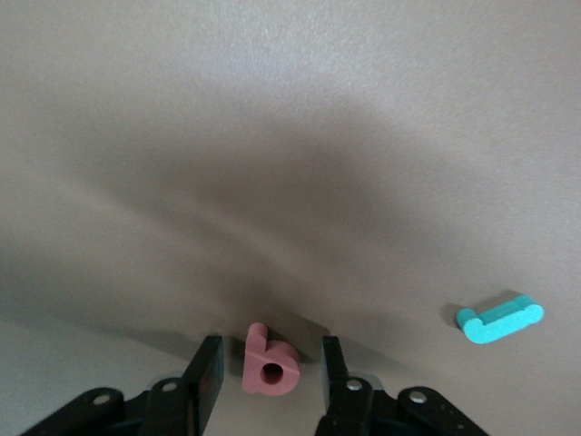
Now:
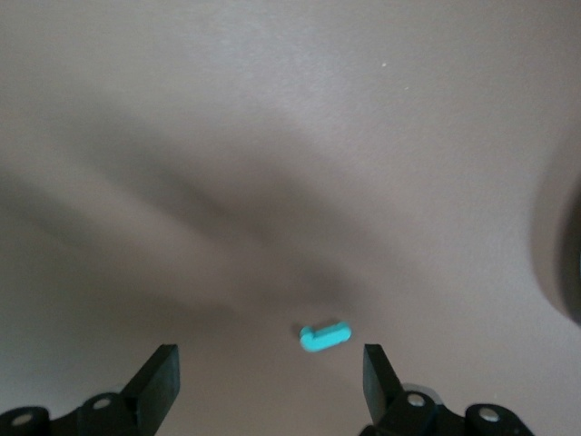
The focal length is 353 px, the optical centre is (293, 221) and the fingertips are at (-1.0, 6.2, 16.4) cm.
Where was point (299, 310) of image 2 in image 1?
[448, 283]
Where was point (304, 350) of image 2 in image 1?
[473, 341]
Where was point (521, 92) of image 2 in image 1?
out of view
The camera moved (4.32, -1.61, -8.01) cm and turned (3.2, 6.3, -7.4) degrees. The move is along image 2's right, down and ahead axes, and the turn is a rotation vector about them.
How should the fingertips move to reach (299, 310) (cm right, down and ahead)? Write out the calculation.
Match in image 1: (448, 283)
Lens distortion: small
Without the rotation = (448, 283) rotated by (-3.2, -6.3, 7.4) degrees = (395, 317)
Parallax in x = 395 - 299 = 96 px
Pixels from centre = 395 - 293 = 102 px
Depth = (focal length * move right - pixels from centre * move ahead) / parallax = (353 * 4.32 - 102 * (-8.01)) / 96 = (1524.96 - (-817.02)) / 96 = 2341.98 / 96 = 24.4 cm
Right of the camera = (x - centre x) * depth / focal length = (299 - 293) * 24.4 / 353 = 0.4 cm
Down from the camera = (y - centre y) * depth / focal length = (310 - 221) * 24.4 / 353 = 6.2 cm
From the fingertips = (right, down, depth) - fingertips = (0.4, 6.2, 24.4) - (-1.0, 6.2, 16.4) = (1.4, 0.0, 8.0) cm
Between the fingers? no
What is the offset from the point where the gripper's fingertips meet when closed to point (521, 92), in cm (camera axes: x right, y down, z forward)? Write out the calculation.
Match in image 1: out of view, so can't triangulate
Estimated depth ≈ 20.4 cm
Right of the camera ≈ 13.4 cm
Down from the camera ≈ -7.6 cm
From the fingertips = (right, down, depth) - fingertips = (13.4, -7.6, 20.4) - (-1.0, 6.2, 16.4) = (14.4, -13.8, 4.0) cm
Between the fingers? no
